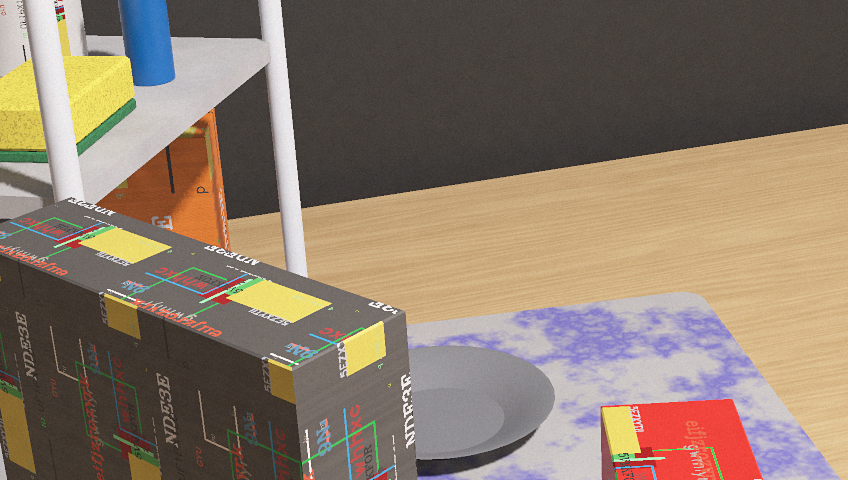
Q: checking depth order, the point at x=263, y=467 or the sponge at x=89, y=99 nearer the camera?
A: The point at x=263, y=467.
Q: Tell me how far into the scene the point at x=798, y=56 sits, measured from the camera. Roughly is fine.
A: About 1.57 meters.
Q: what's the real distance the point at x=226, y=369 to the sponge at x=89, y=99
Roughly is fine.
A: About 0.33 meters.
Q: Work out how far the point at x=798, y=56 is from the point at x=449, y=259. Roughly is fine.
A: About 0.48 meters.
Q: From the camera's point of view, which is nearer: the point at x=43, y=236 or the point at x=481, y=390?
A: The point at x=43, y=236.
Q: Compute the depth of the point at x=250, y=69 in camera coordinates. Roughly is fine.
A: About 0.98 meters.
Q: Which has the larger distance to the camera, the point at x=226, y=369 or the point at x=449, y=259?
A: The point at x=449, y=259.
